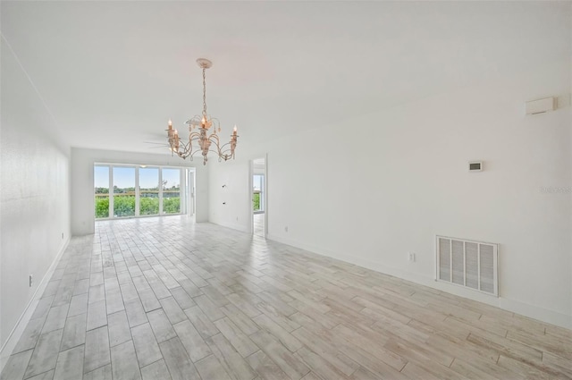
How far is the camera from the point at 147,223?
808 centimetres

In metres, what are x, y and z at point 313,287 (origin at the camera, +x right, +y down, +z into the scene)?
(0.37, 1.31, 3.01)

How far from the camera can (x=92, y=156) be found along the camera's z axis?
7.01 meters

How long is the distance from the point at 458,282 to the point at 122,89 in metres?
4.83

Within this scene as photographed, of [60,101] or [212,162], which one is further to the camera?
[212,162]

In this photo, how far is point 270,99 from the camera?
3.14 meters

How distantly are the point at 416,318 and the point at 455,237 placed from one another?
120 centimetres

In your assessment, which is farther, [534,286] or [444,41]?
[534,286]

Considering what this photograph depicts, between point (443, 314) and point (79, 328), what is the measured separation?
12.0 ft

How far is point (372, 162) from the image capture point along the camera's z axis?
3.67m

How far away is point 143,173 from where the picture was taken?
941 cm

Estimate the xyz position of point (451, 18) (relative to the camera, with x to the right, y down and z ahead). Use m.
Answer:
(1.23, -1.28, 1.67)

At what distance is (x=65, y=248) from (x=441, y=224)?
7.30 m

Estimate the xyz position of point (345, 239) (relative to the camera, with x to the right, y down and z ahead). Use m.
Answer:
(1.08, 0.89, 4.07)

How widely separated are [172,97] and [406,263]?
406 centimetres

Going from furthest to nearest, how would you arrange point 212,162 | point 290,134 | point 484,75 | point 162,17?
point 212,162 > point 290,134 > point 484,75 > point 162,17

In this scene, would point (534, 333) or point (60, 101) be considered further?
point (60, 101)

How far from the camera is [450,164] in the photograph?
9.42 ft

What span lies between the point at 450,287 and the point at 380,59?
285cm

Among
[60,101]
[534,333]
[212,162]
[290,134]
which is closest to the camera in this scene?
[534,333]

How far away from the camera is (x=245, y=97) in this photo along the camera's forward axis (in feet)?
10.1

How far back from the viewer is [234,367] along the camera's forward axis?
1.67 metres

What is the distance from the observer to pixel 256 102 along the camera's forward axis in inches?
127
